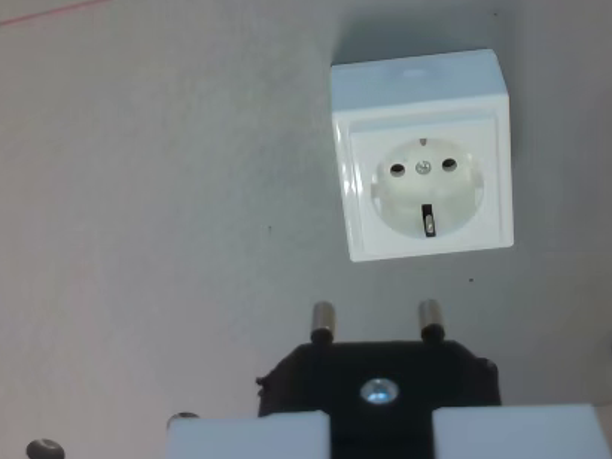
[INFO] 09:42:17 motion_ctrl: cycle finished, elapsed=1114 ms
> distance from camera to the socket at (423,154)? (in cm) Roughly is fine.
Depth: 32 centimetres.
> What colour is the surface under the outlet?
Grey
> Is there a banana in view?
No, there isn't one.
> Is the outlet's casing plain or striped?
Plain
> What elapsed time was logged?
1114 ms
